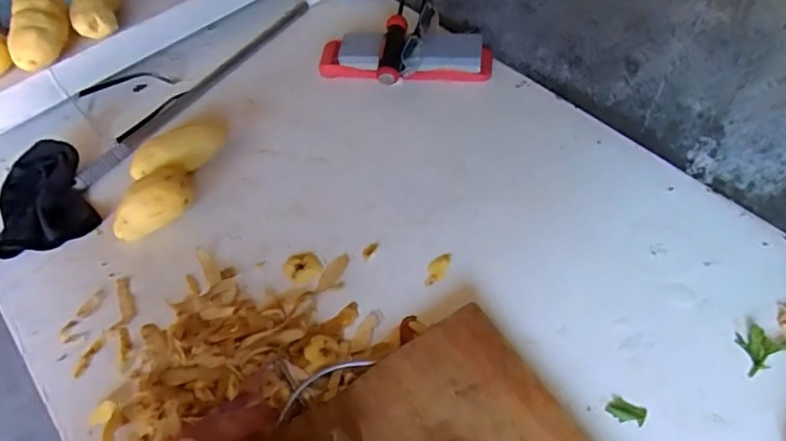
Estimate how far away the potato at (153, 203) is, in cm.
64.8
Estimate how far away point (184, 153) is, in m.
0.682
